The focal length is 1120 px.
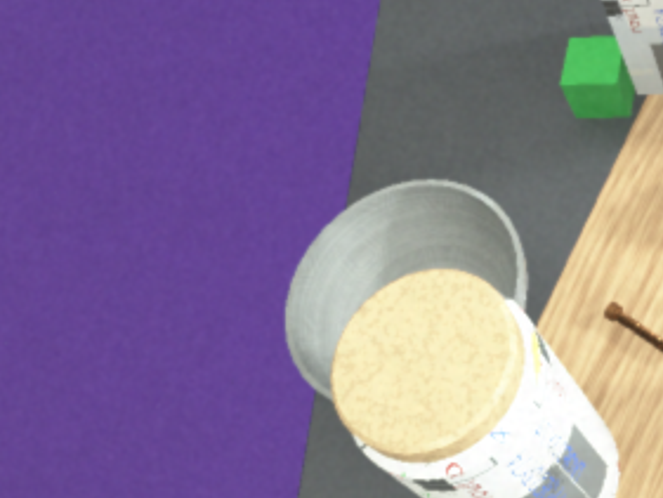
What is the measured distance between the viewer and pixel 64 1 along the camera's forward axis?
6.663 feet

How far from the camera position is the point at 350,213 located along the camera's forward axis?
0.59 metres

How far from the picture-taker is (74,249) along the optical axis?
1.73m

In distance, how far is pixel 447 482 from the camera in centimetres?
40.7

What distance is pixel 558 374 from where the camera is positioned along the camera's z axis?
427 mm

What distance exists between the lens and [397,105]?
2.204 feet
